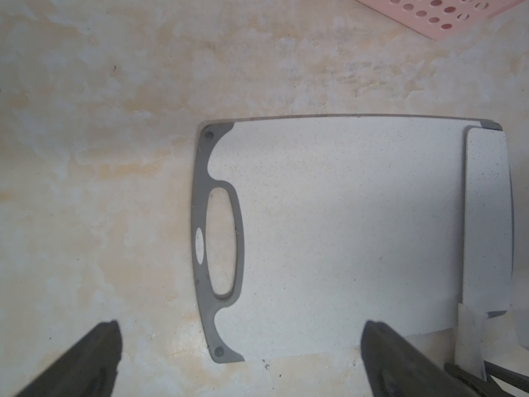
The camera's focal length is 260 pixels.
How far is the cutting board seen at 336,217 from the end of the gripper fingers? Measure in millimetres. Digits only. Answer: 182
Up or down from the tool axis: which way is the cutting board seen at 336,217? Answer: down
